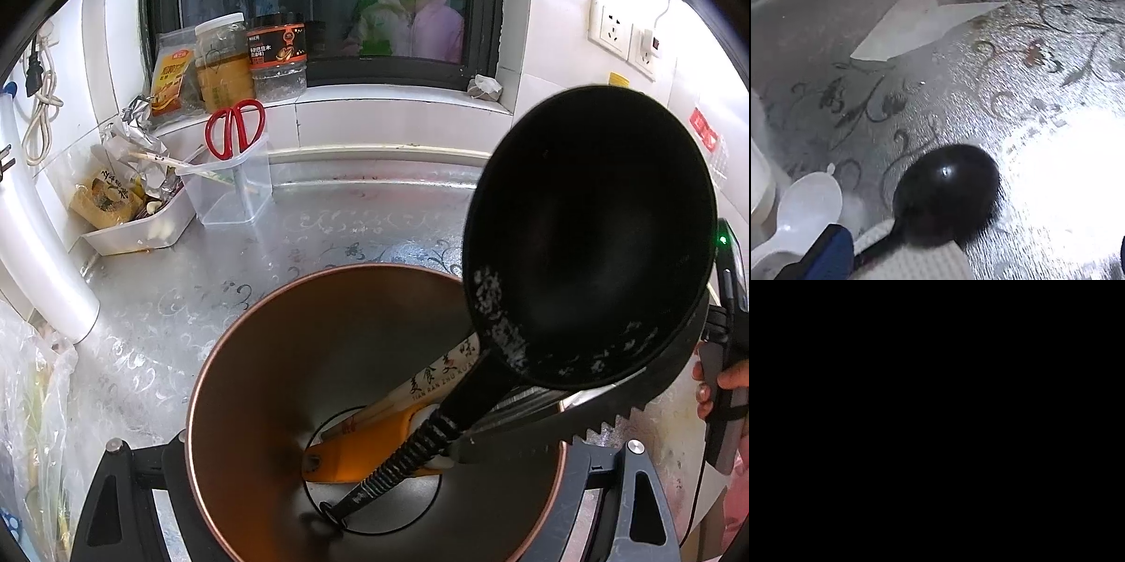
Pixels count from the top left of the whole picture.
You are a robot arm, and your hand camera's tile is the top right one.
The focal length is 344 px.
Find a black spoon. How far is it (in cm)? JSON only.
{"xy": [945, 194], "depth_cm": 12.6}
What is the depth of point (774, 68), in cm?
21.7
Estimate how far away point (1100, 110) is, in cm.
15.8
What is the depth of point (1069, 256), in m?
0.13
